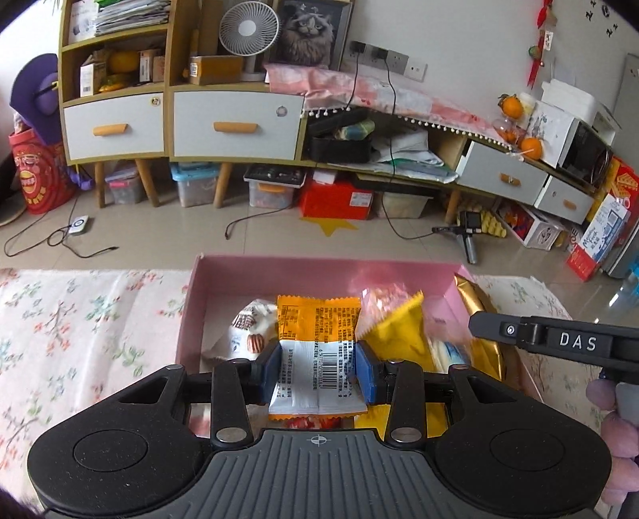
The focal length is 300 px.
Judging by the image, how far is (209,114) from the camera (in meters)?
0.671

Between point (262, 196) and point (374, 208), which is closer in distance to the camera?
point (262, 196)

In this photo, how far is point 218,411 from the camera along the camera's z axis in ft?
0.225

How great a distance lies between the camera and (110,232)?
73.9 centimetres

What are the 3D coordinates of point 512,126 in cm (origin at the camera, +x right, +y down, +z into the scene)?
(82.1, -63.9, 95.8)

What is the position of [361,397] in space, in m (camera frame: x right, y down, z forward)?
(0.020, 0.058, 0.134)

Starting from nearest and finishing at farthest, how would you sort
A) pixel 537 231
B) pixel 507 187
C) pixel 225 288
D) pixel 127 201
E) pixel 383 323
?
pixel 383 323, pixel 225 288, pixel 127 201, pixel 507 187, pixel 537 231

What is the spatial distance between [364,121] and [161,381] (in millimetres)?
829

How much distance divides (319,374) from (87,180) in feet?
3.459

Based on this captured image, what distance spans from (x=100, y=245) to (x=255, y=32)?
2.475 ft

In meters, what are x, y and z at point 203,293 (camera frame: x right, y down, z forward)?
(-0.090, 0.013, 0.218)

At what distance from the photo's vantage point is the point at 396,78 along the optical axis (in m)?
0.900

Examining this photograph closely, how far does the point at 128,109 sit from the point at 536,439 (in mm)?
941

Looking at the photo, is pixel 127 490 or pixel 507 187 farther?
pixel 507 187

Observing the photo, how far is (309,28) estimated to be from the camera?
72.1 centimetres

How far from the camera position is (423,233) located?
1.000 metres

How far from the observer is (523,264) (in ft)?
3.392

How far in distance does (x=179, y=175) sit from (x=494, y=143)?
1035 mm

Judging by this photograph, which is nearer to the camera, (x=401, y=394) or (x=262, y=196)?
(x=401, y=394)

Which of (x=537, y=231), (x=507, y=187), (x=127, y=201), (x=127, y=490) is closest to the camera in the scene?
(x=127, y=490)

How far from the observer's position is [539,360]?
0.823ft

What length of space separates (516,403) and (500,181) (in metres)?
1.103

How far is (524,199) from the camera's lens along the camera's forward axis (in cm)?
97.5
